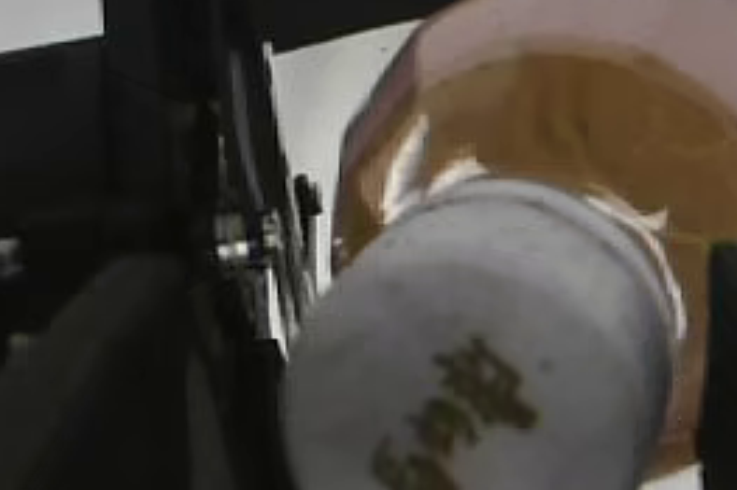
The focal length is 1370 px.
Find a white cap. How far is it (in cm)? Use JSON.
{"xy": [483, 368], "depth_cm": 10.6}
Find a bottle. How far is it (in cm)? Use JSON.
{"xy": [595, 121], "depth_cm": 14.5}
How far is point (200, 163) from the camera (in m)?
0.193
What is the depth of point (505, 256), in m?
0.108
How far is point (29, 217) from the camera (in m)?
0.178
